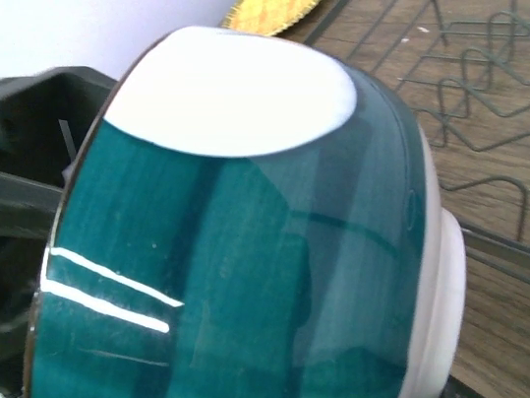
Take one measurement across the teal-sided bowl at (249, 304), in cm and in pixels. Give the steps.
Real span ≈ 6.6 cm
Edges: (53, 233), (462, 302)
Span in pixels = √((462 - 53)² + (302 - 233)²) = 415 px
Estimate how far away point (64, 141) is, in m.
0.18
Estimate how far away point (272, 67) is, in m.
0.07
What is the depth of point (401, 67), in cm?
38.5
